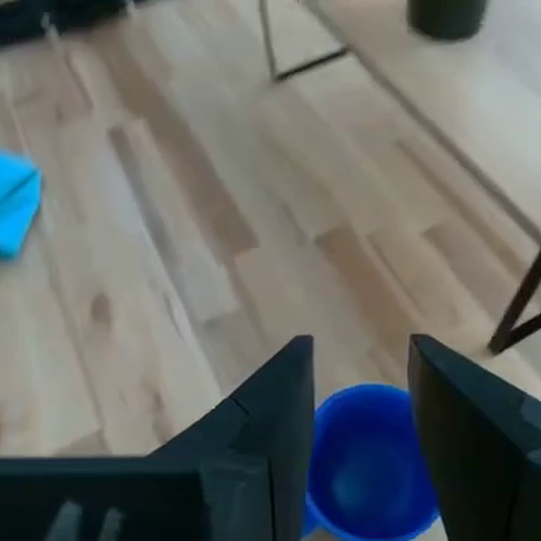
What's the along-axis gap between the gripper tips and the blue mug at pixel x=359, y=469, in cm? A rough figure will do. About 19 centimetres
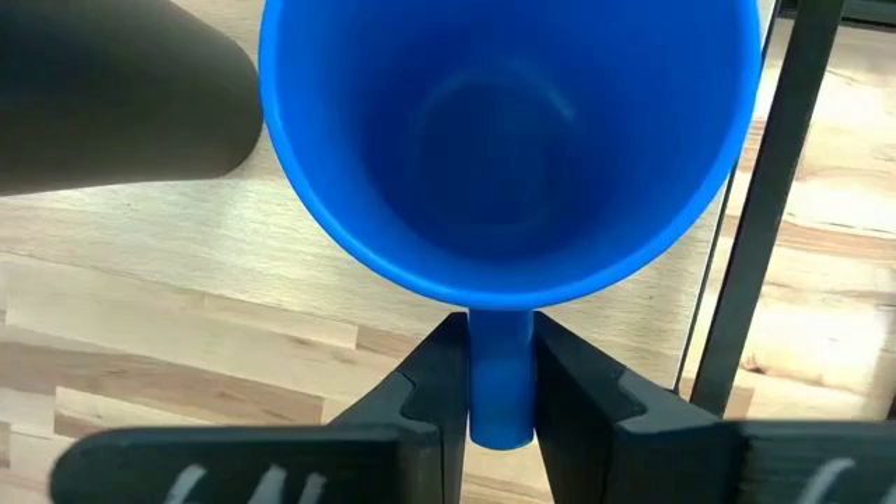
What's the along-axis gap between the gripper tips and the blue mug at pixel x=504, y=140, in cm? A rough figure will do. About 4 centimetres
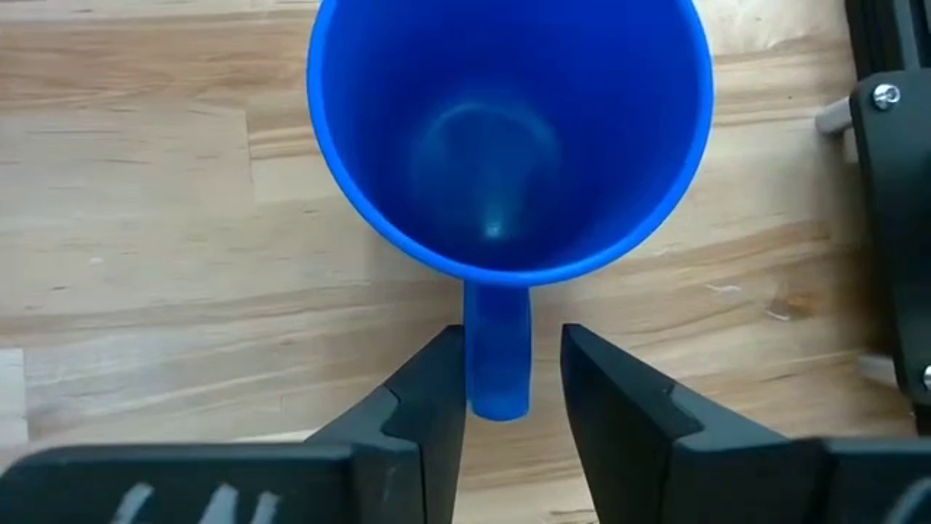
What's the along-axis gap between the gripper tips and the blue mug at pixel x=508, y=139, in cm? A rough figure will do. About 9 centimetres
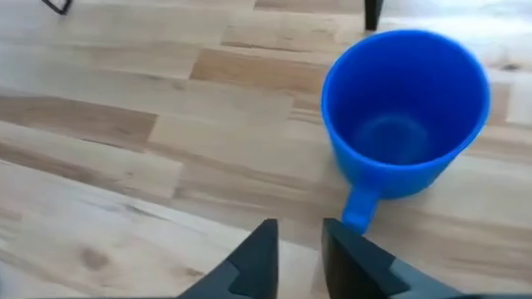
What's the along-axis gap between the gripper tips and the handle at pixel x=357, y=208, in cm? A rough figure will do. About 7 centimetres
